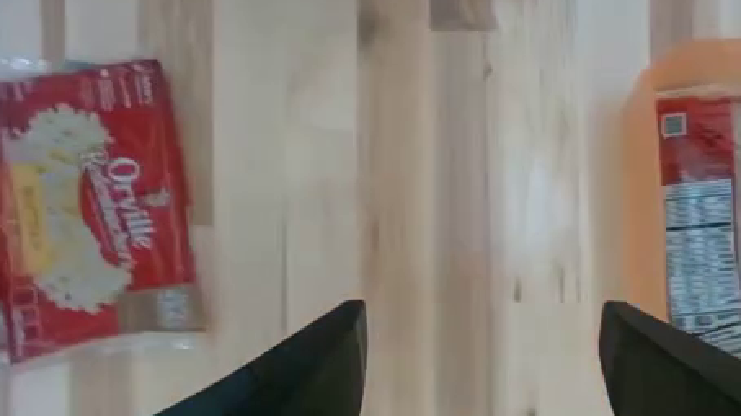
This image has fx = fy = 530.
* **remaining TCP advance to the popcorn bag seen at column 80, row 147:** 0.20 m.
* **required lateral move for the popcorn bag seen at column 80, row 147:** Left.
